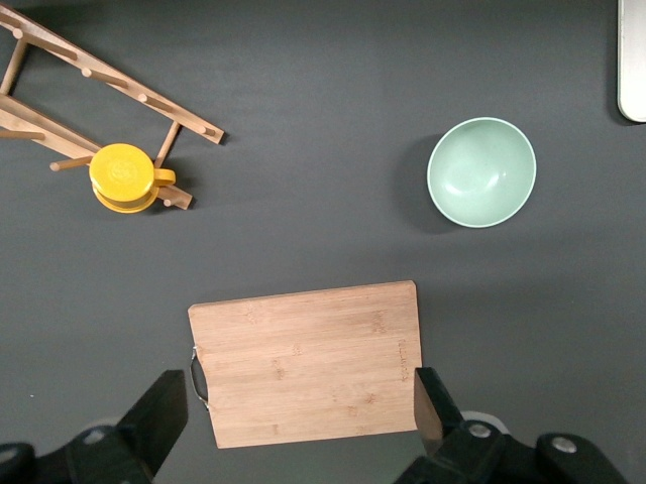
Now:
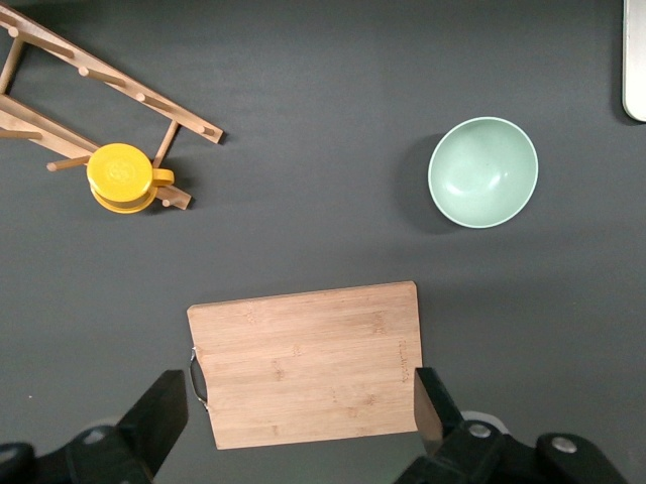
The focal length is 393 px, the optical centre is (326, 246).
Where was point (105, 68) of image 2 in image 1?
[108, 69]
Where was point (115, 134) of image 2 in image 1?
[117, 135]
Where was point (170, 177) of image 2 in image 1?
[171, 177]
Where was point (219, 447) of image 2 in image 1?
[220, 446]
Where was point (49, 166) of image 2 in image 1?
[53, 166]
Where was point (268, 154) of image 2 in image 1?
[269, 155]
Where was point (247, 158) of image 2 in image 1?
[248, 159]
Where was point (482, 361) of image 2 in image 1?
[482, 360]
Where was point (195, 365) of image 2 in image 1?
[196, 364]
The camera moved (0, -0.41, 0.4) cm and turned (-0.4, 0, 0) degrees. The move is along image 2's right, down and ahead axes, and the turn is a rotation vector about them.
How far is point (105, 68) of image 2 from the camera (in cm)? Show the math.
In image 1: (108, 69)
Lens distortion: small
With the camera's turn undone = (108, 69) rotated by (0.4, 0, 0) degrees = (107, 66)
Shift in x = 107 − 105 = 2 px, too small to triangulate
Depth by eye ≈ 45.6 cm
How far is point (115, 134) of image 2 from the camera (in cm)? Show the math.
In image 1: (117, 135)
Lens distortion: small
With the camera's turn undone = (117, 135) rotated by (0.4, 0, 0) degrees = (117, 132)
Shift in x = 117 − 115 = 2 px, too small to triangulate
Depth by eye ≈ 52.2 cm
